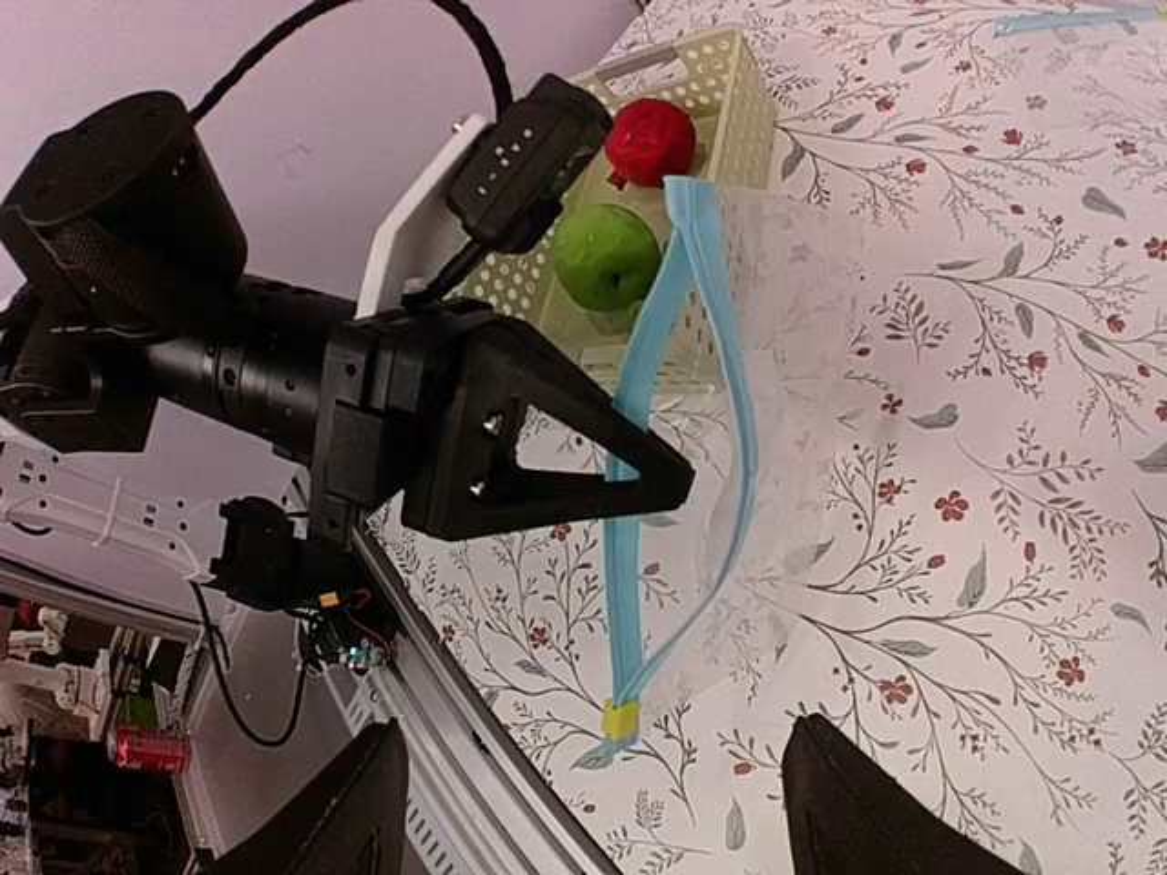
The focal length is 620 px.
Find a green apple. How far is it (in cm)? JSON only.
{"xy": [606, 250], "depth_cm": 40.5}
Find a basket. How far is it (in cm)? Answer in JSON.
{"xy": [732, 82], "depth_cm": 37.0}
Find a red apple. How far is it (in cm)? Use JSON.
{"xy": [650, 146], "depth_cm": 44.2}
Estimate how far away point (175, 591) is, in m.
0.650
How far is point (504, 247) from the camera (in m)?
0.170
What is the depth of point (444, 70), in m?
0.605
